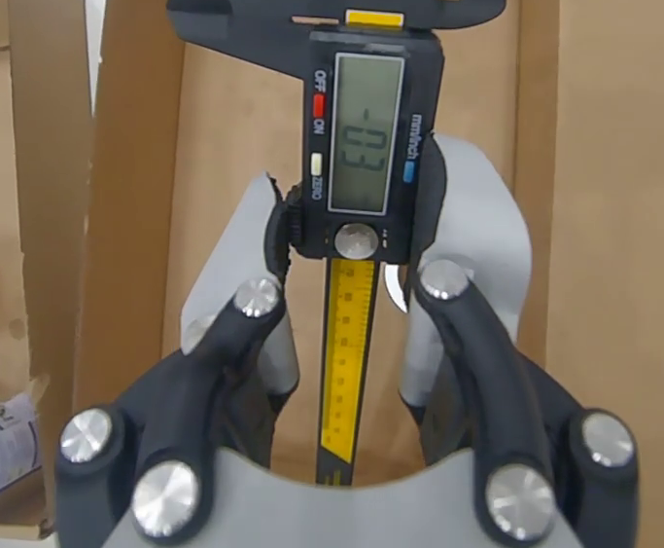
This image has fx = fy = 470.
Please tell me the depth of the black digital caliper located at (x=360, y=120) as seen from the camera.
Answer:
It's about 10.7 cm away.
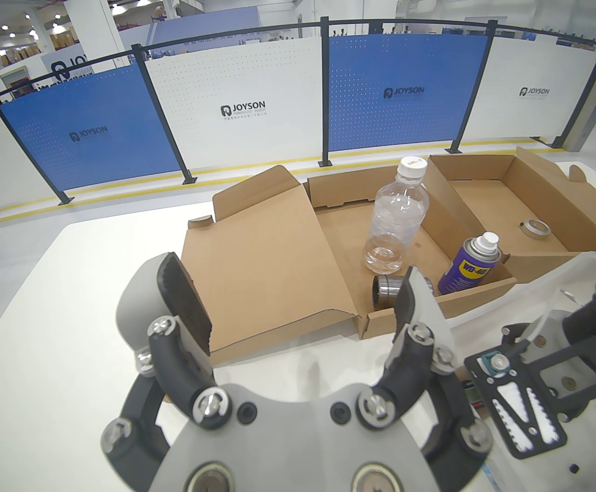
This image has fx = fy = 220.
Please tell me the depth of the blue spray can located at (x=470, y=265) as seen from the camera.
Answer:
It's about 27.2 cm away.
